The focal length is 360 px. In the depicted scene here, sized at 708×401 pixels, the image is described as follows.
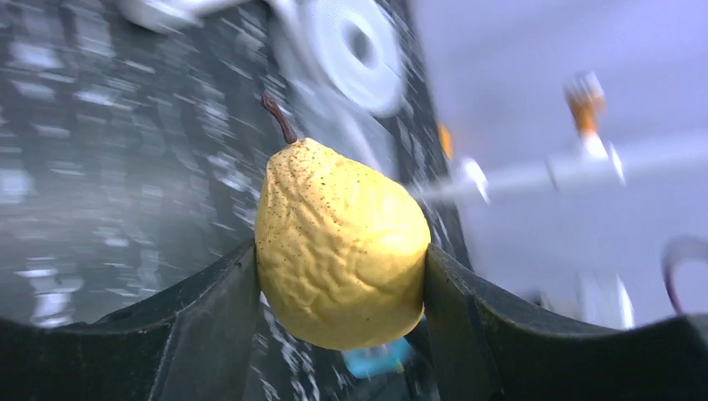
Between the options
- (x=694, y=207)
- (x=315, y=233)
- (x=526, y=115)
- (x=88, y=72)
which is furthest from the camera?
(x=526, y=115)

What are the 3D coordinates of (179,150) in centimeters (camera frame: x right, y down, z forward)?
(-17.4, -5.5, 37.1)

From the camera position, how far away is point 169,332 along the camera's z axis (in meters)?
0.063

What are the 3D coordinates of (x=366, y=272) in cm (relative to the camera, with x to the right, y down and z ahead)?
(0.6, 2.2, 11.5)

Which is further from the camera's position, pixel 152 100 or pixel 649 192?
pixel 649 192

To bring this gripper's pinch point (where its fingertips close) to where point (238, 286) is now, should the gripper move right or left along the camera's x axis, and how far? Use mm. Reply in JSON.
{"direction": "left", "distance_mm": 29}

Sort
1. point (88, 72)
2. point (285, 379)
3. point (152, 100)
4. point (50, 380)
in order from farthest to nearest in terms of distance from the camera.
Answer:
point (285, 379) > point (152, 100) > point (88, 72) > point (50, 380)

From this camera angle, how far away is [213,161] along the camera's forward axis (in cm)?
39.6

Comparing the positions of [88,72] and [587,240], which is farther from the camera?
[587,240]

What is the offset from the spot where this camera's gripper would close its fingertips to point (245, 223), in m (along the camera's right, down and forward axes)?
(-0.115, 0.005, 0.267)

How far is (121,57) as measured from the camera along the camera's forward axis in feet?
1.120

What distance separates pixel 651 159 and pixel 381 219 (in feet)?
1.319

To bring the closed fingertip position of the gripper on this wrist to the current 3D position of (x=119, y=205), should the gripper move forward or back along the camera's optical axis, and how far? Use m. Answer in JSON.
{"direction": "forward", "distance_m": 0.174}

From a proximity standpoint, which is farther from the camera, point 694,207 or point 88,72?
point 694,207

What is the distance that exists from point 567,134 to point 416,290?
0.715 metres

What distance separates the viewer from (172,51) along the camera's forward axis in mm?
379

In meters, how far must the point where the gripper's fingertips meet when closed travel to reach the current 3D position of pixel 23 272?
0.274

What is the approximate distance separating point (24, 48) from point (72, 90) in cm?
4.1

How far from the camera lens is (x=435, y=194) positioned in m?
0.532

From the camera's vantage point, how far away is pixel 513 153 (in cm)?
76.5

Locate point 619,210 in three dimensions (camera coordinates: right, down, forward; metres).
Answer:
(0.506, 0.013, 0.662)

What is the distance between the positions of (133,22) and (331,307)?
38.1cm

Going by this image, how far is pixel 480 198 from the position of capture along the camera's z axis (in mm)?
491

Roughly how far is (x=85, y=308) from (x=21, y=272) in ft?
0.172

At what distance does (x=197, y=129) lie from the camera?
1.274 feet

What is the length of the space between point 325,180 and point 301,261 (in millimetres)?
28

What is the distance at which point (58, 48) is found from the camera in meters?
0.306
